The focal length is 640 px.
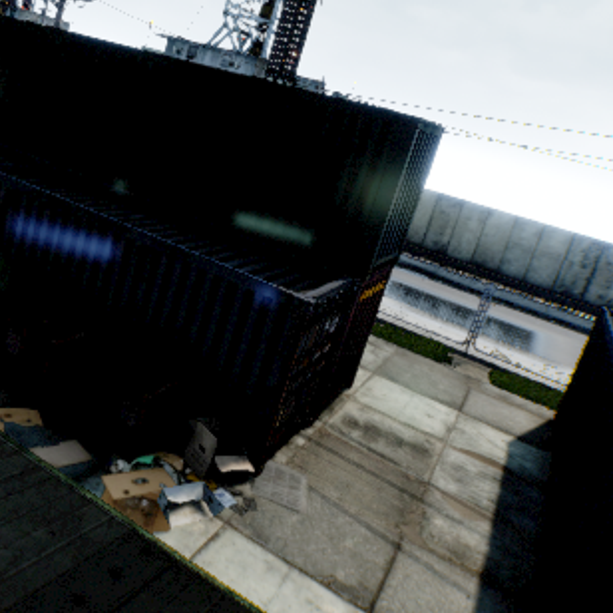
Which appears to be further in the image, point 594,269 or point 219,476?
point 594,269

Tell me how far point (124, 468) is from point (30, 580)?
722cm

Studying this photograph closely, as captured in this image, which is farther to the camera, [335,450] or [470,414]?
[470,414]

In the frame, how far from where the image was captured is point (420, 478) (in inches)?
484

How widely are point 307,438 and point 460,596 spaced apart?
11.7ft

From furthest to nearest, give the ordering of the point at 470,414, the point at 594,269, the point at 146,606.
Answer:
the point at 594,269, the point at 470,414, the point at 146,606

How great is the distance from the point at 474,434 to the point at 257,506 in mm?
6708

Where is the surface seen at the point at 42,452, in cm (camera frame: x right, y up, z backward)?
(-383, -213, -899)

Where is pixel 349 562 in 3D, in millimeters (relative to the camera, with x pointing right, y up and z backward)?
(484, -3420, -9379)

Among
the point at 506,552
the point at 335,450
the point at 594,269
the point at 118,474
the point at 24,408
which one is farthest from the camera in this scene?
the point at 594,269

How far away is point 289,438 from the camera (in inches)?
467

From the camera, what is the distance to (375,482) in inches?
457

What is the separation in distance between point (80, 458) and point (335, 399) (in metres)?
6.36

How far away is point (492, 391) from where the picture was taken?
1807 centimetres

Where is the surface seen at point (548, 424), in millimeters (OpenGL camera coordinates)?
(5552, -2704, -17040)

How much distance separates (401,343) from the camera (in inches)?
768

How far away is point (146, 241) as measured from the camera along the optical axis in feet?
34.1

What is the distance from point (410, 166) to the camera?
12.0m

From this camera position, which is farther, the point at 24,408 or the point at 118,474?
the point at 24,408

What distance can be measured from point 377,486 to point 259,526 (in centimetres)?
281

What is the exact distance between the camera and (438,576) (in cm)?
985

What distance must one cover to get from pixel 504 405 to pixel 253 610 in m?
15.3

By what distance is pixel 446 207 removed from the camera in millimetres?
33323
